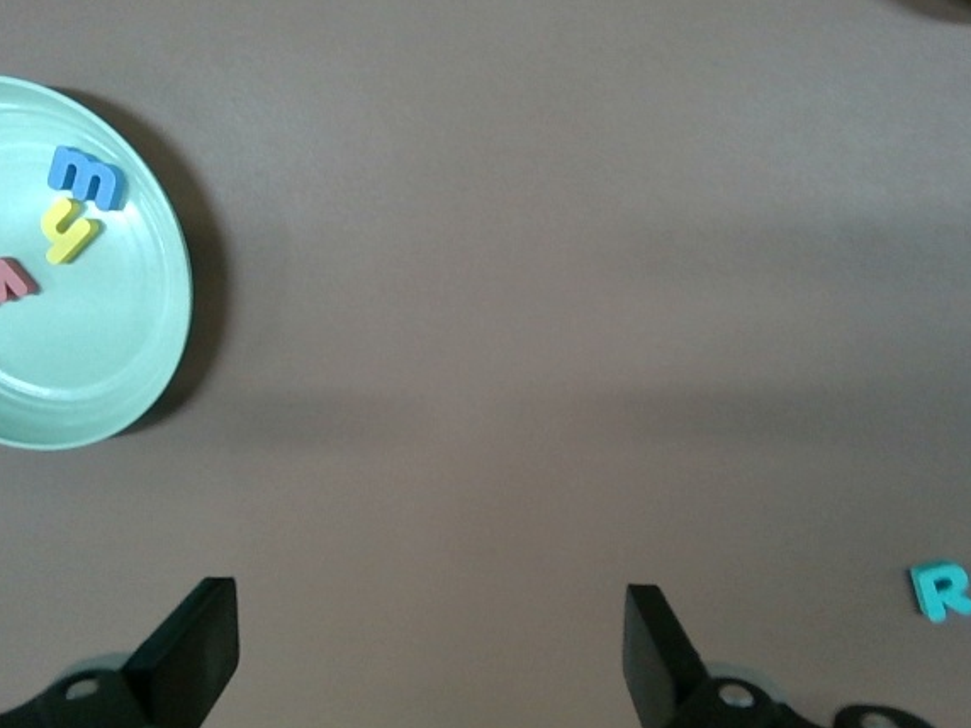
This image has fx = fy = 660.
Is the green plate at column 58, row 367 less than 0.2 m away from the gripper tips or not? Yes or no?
No

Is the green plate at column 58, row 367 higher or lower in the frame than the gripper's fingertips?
Higher

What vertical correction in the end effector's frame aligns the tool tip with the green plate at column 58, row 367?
Up 0.043 m

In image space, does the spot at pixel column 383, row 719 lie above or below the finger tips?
Below

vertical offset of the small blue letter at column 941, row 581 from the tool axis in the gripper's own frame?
Down 0.080 m

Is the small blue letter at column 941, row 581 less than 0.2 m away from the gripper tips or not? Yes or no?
No

